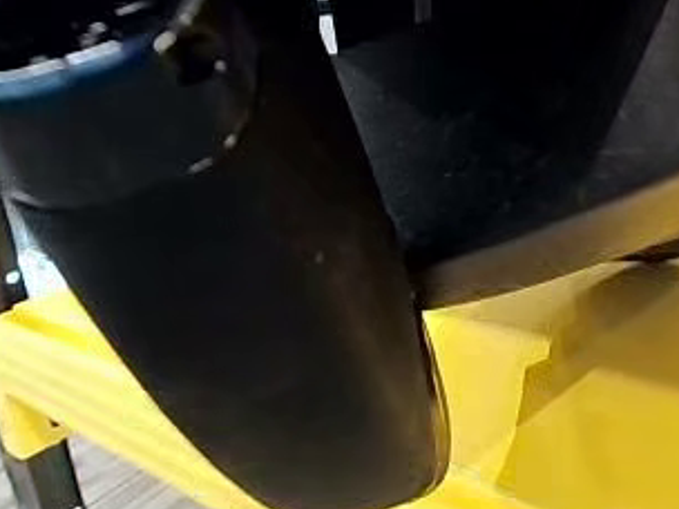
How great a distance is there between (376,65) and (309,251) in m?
0.043

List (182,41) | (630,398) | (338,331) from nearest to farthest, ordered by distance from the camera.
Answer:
1. (182,41)
2. (338,331)
3. (630,398)

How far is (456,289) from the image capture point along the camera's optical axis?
0.292 ft

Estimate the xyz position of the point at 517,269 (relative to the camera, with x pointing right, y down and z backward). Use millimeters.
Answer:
(23, 2, -86)

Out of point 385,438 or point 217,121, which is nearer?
point 217,121

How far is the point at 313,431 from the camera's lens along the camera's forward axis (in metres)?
0.083

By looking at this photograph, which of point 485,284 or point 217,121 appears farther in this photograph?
point 485,284

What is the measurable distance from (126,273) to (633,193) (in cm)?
5.9

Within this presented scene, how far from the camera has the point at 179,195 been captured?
6.2cm

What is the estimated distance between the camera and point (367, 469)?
0.293 feet

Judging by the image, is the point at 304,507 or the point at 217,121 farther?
the point at 304,507

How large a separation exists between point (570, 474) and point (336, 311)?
0.096 meters

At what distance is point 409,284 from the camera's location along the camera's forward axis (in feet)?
0.279

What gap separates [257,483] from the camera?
8.9 centimetres

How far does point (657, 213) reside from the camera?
3.19 inches

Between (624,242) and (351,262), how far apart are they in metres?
0.037

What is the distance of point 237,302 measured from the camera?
0.069 metres

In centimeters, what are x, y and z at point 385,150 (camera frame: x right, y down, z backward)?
(0.7, -1.5, -9.6)

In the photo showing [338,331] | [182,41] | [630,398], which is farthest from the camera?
[630,398]

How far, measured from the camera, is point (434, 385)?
3.65 inches

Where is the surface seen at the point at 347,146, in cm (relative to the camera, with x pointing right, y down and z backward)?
(0.1, -1.2, -7.4)

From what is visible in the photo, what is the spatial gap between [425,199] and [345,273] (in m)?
0.023
